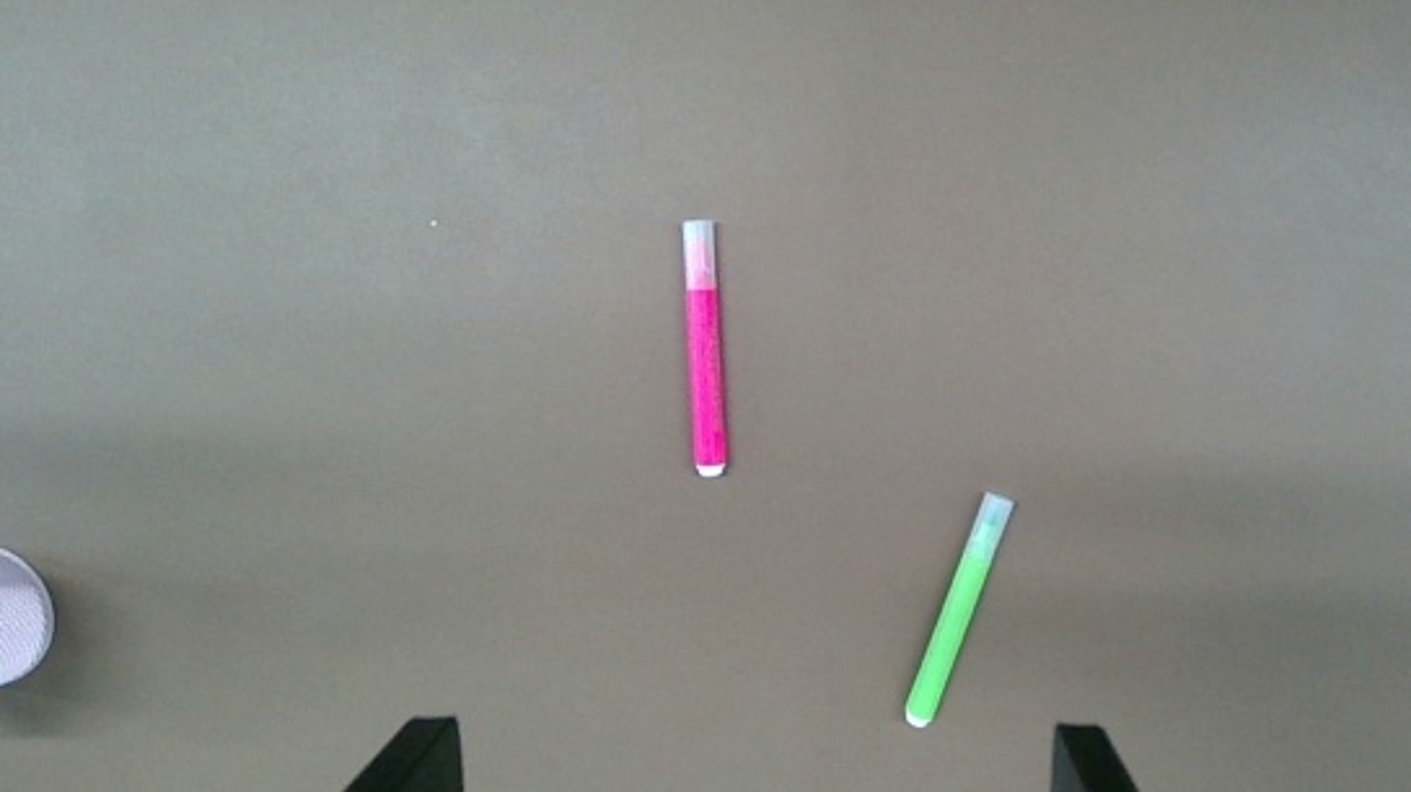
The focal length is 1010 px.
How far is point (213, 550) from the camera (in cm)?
54.5
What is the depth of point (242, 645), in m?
0.551
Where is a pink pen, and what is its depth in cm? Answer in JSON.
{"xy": [700, 231], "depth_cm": 51.4}
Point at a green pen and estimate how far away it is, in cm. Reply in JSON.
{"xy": [969, 581], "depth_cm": 52.4}
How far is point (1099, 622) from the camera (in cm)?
53.4
